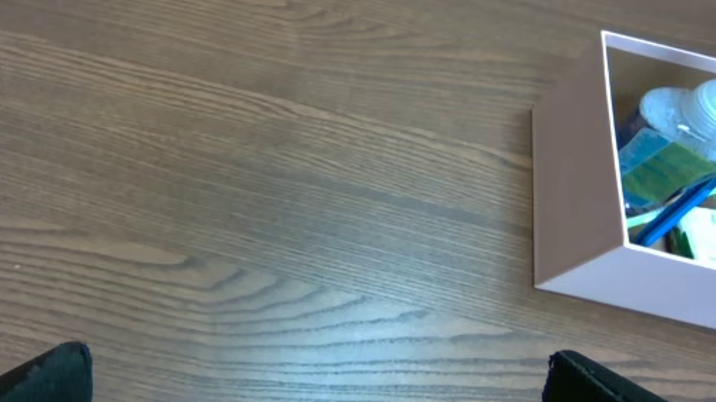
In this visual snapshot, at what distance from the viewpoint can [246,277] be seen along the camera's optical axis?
0.335m

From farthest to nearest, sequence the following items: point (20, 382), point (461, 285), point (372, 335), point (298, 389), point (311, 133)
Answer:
point (311, 133)
point (461, 285)
point (372, 335)
point (298, 389)
point (20, 382)

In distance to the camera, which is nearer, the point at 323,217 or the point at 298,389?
the point at 298,389

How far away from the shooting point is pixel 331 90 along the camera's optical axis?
42.5 centimetres

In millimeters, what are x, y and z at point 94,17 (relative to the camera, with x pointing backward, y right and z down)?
(-408, -243, -170)

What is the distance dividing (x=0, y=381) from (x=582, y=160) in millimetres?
366

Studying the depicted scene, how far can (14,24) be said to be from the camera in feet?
1.271

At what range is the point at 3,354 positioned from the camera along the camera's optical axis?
281mm

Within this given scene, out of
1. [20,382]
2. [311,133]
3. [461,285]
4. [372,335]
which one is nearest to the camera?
[20,382]

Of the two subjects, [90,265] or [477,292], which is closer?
[90,265]

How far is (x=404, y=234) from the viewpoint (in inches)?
14.84

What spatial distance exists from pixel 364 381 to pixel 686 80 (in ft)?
1.176

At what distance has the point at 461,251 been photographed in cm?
38.1

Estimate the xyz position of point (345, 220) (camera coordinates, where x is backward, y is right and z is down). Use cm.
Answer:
(-37.2, -1.0, 1.5)

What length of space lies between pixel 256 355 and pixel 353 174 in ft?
0.537

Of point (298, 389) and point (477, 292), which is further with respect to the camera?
point (477, 292)

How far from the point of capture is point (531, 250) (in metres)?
0.395

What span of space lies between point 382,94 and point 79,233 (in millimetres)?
281

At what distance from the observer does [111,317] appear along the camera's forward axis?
11.98 inches

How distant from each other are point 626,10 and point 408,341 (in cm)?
47.9

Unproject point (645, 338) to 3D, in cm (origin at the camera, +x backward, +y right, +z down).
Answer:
(-38.1, 22.6, 10.9)

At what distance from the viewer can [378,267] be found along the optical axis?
0.360m

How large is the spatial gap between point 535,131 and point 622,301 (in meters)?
0.164
